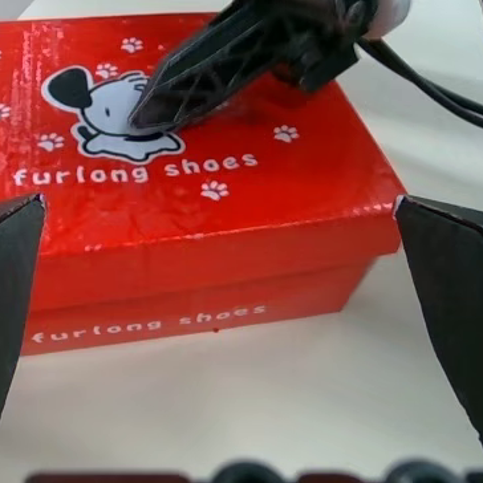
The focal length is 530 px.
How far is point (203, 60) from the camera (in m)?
0.194
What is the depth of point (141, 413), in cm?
21.2
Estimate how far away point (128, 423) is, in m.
0.209
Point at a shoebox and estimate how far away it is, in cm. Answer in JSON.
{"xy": [248, 218], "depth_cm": 18.3}
